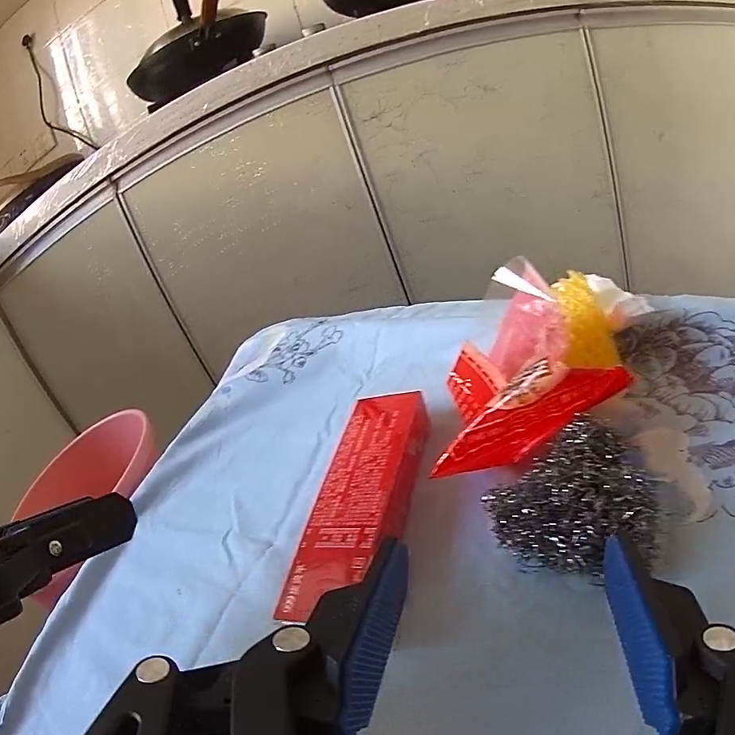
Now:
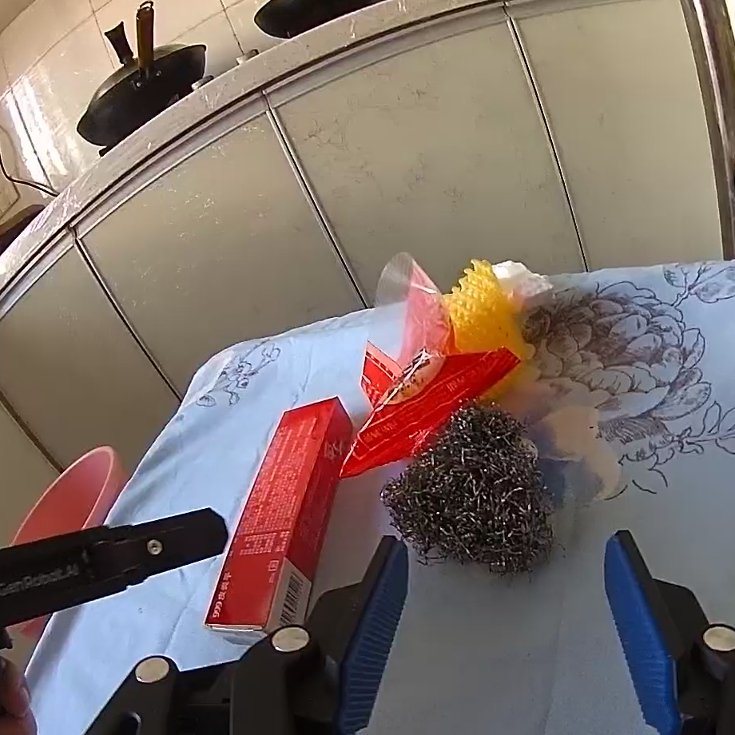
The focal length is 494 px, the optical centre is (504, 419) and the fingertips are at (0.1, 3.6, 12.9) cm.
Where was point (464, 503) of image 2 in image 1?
[583, 517]
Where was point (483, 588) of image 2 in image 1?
[579, 599]
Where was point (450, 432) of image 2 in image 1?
[568, 444]
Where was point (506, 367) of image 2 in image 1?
[619, 386]
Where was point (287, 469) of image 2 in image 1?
[367, 461]
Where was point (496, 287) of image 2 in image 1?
[593, 301]
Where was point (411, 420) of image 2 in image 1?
[517, 427]
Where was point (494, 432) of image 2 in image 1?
[606, 449]
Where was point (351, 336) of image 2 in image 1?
[424, 329]
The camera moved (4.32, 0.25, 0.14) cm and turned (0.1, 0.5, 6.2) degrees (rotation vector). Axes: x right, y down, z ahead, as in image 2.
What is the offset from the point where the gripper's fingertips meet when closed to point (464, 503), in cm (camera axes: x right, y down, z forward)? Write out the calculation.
Same point in image 1: (583, 517)
Lens distortion: small
Corrected for the turn = (583, 517) rotated by (-0.1, -0.5, -6.2) degrees = (589, 509)
Shift in x = 589 - 464 = 125 px
Pixels from centre = 589 - 504 = 85 px
Depth = (focal length * move right - pixels from centre * move ahead) / shift = (494 * 4.32 - 85 * 0.14) / 125 = (2134.08 - 11.9) / 125 = 2122.18 / 125 = 17.0 cm
Right of the camera = (x - centre x) * depth / focal length = (464 - 504) * 17.0 / 494 = -1.4 cm
Down from the camera = (y - centre y) * depth / focal length = (503 - 419) * 17.0 / 494 = 2.9 cm
From the fingertips = (right, down, depth) - fingertips = (-1.4, 2.9, 17.0) - (0.1, 3.6, 12.9) = (-1.5, -0.7, 4.1) cm
Would closing now pinch that exact spot? no
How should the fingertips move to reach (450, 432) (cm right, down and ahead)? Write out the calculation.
Same point in image 1: (568, 444)
Lens distortion: small
Corrected for the turn = (568, 444) rotated by (-0.1, -0.5, -6.2) degrees = (566, 438)
Shift in x = 566 - 450 = 116 px
Pixels from centre = 566 - 504 = 62 px
Depth = (focal length * move right - pixels from centre * move ahead) / shift = (494 * 4.32 - 62 * 0.14) / 116 = (2134.08 - 8.68) / 116 = 2125.4 / 116 = 18.3 cm
Right of the camera = (x - centre x) * depth / focal length = (450 - 504) * 18.3 / 494 = -2.0 cm
Down from the camera = (y - centre y) * depth / focal length = (432 - 419) * 18.3 / 494 = 0.5 cm
From the fingertips = (right, down, depth) - fingertips = (-2.0, 0.5, 18.3) - (0.1, 3.6, 12.9) = (-2.1, -3.1, 5.4) cm
Would closing now pinch that exact spot? no
